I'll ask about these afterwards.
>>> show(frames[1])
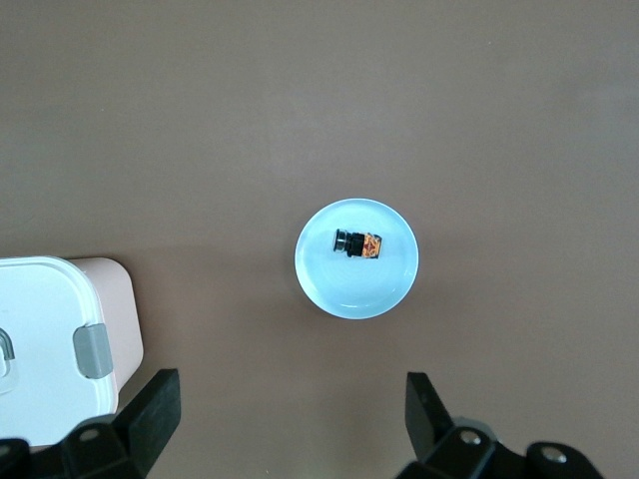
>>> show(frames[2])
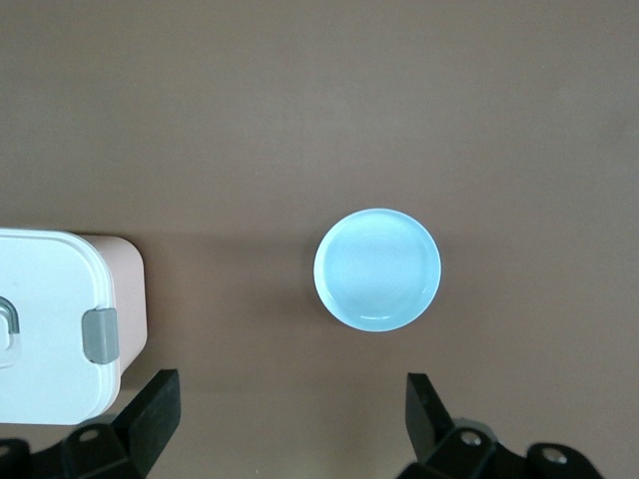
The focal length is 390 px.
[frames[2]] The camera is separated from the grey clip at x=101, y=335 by 43.9 cm.
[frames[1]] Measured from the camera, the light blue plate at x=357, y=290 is 60.4 cm away.
